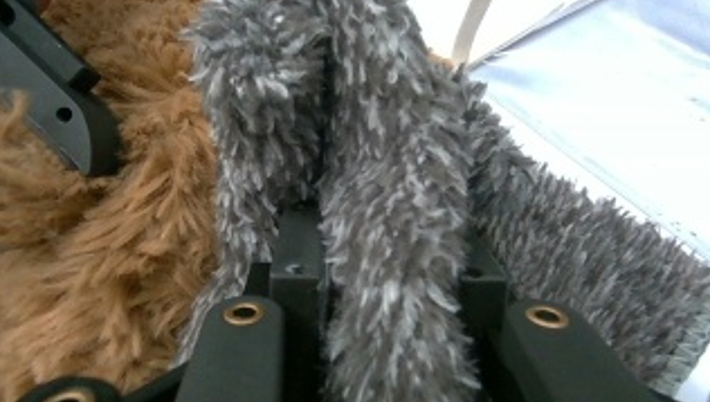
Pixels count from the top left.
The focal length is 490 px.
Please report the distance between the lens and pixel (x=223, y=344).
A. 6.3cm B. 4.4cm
A
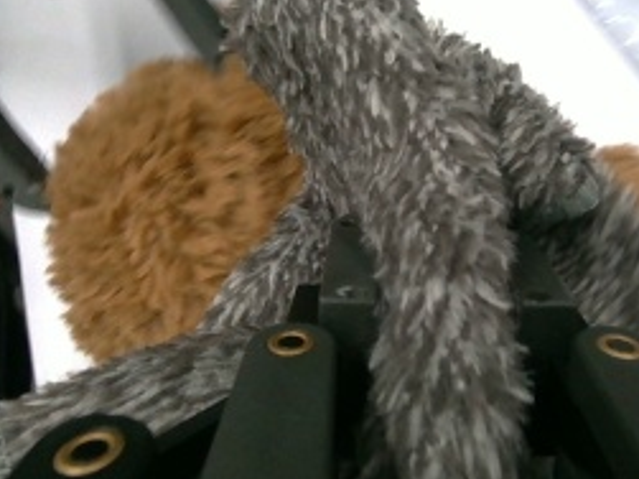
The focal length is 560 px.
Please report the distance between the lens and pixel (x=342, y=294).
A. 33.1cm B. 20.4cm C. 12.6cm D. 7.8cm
D
